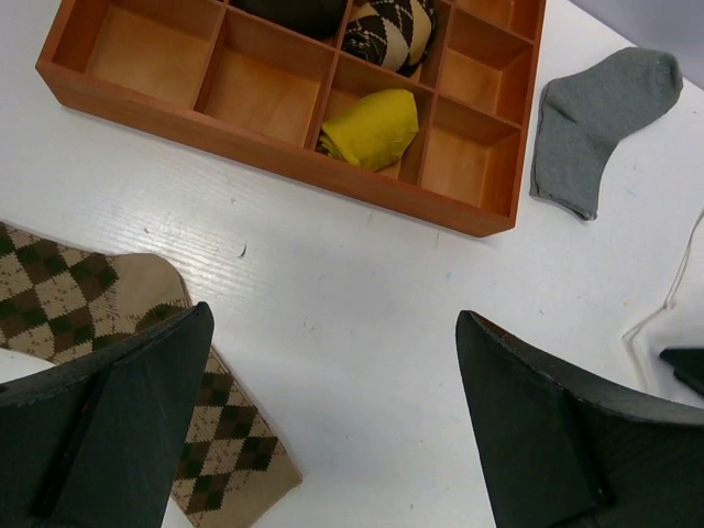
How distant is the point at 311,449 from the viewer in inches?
12.80

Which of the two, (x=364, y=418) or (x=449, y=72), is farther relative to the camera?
(x=449, y=72)

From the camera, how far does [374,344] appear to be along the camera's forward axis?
1.147ft

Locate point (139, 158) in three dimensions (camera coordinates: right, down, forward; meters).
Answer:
(-0.154, -0.079, 0.311)

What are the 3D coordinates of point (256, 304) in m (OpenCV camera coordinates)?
(-0.071, 0.028, 0.325)

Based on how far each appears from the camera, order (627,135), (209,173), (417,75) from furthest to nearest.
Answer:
(627,135) → (417,75) → (209,173)

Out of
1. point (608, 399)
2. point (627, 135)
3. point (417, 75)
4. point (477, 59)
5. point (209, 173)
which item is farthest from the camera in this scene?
point (627, 135)

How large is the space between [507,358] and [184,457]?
0.860ft

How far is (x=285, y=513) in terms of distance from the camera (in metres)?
0.314

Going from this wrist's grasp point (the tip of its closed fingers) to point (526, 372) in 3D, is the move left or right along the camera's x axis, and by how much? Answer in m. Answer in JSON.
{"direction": "right", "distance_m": 0.043}

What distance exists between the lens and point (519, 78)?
1.266ft

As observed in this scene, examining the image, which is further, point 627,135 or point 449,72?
point 627,135

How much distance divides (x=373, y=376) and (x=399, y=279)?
82mm

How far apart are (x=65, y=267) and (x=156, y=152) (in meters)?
0.102

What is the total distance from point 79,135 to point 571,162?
0.432 m

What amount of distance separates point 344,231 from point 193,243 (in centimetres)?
11.8

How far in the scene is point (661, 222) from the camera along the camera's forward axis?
0.466 m

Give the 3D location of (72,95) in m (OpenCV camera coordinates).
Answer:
(-0.184, -0.114, 0.281)

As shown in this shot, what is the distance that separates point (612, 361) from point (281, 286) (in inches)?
13.21

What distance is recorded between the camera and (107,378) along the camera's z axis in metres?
0.086

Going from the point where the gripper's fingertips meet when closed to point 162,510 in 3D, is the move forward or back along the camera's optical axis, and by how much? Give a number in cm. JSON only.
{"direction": "back", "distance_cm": 3.7}

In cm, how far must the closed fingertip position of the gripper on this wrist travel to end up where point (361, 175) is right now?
18.3

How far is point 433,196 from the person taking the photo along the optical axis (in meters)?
0.327

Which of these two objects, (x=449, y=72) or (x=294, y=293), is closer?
(x=294, y=293)

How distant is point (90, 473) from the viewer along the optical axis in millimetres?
81

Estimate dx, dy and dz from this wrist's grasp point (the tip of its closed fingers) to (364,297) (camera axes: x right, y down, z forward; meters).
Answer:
(0.018, 0.007, 0.203)

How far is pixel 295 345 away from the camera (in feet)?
1.084
